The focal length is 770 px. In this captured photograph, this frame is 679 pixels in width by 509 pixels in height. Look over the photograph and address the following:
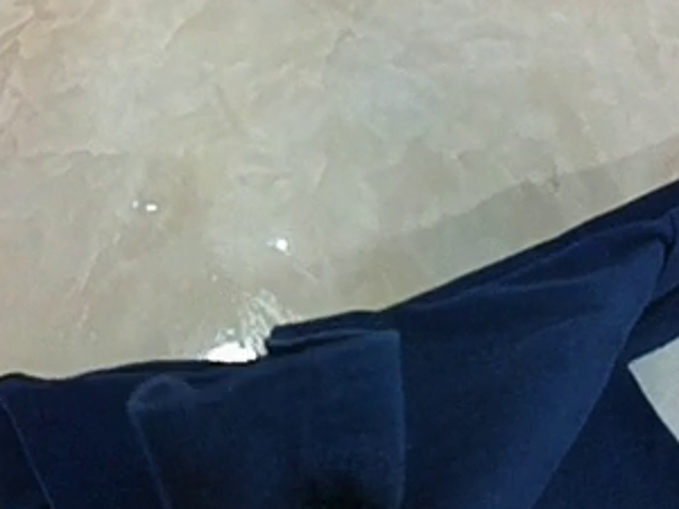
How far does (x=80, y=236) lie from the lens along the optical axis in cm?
25.3

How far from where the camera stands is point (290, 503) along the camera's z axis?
0.307 ft

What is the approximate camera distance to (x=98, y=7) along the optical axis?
27.9 centimetres

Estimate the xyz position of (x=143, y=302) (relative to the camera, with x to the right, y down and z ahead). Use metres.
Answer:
(-0.065, 0.016, 0.249)

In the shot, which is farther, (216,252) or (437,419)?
(216,252)

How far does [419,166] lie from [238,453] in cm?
19.4

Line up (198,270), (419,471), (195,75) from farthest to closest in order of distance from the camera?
(195,75), (198,270), (419,471)

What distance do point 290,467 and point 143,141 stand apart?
7.64 inches

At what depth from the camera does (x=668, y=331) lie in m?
0.265

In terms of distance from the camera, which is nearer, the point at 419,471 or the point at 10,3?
the point at 419,471

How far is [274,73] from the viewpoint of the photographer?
279mm

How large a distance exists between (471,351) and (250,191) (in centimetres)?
11.3

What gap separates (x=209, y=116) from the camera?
271 millimetres

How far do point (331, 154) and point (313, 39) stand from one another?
1.91 inches

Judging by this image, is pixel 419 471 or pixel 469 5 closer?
pixel 419 471

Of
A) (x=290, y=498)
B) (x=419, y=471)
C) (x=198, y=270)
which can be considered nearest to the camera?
(x=290, y=498)

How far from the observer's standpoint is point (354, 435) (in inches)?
3.83

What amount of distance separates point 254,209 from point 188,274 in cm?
3.2

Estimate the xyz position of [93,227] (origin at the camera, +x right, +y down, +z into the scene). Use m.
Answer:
(-0.084, -0.009, 0.255)

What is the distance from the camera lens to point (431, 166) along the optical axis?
0.275 m

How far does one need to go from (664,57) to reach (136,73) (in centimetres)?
21.7

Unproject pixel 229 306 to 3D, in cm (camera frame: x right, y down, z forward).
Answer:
(-3.6, 1.7, 25.2)

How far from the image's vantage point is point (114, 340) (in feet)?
0.803
